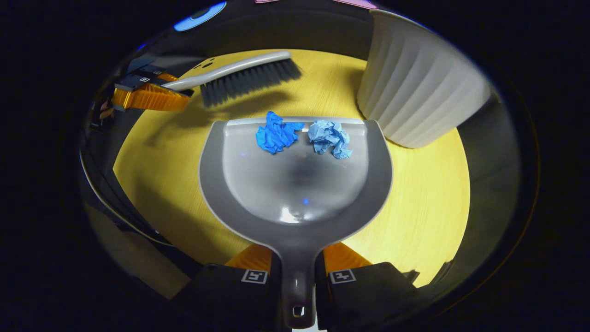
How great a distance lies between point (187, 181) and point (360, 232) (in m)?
0.28

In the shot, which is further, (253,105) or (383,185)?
(253,105)

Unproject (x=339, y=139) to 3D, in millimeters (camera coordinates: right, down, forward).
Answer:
(51, -39, 162)

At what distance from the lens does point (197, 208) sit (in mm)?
181

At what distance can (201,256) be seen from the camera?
15.1 centimetres

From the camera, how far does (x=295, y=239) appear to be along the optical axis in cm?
11.8

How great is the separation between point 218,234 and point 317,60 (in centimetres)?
53.5

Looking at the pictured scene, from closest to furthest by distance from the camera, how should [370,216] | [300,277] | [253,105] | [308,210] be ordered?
[300,277]
[370,216]
[308,210]
[253,105]

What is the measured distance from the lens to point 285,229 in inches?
5.31

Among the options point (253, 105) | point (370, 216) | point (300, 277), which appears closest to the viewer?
point (300, 277)

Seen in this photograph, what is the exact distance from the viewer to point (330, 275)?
62 mm

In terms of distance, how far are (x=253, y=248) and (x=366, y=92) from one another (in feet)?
0.88

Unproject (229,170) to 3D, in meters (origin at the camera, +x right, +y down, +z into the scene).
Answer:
(-0.078, 0.001, 0.162)

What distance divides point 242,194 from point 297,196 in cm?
6.2

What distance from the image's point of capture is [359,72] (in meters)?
0.30

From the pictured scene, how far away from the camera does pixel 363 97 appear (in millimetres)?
198

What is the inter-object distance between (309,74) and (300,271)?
407 millimetres

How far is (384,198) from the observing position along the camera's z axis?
0.381 feet

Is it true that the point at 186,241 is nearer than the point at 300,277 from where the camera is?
No

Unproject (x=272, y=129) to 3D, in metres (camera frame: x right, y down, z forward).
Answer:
(-0.027, -0.052, 0.164)

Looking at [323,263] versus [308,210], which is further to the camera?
[308,210]

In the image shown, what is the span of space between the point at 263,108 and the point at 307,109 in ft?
0.26

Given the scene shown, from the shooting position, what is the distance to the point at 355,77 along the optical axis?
289mm
